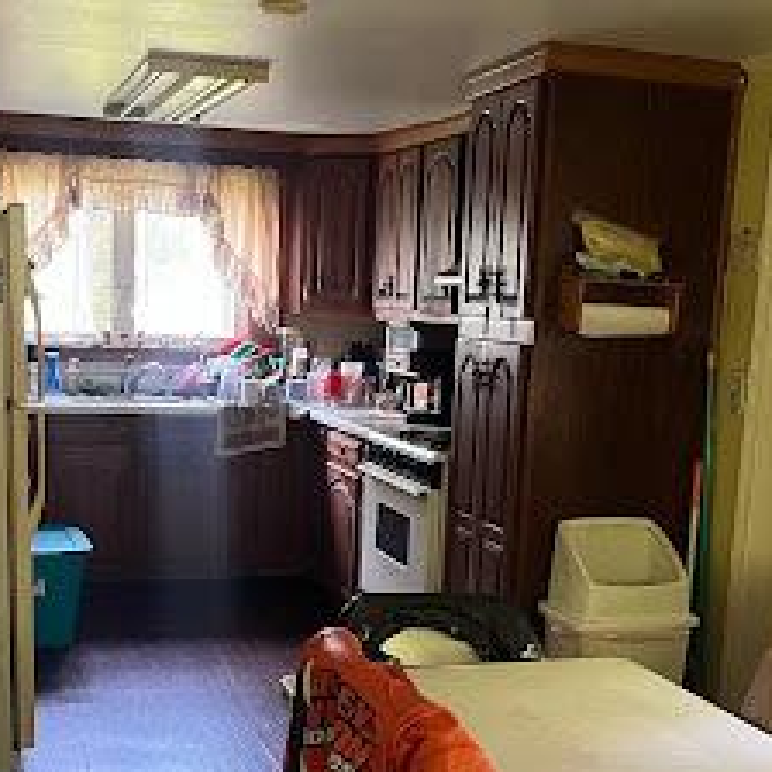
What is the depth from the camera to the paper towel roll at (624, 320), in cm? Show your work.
Opposite edges: (578, 320), (672, 320)
Physical size across the line of sight ≈ 26.6 cm
Size in the image = 672 - 578 = 94 px
Focal length ≈ 1240 px
Distance from the camera = focal length · physical size / size in the image = 1240 · 26.6 / 94 = 350.9 cm
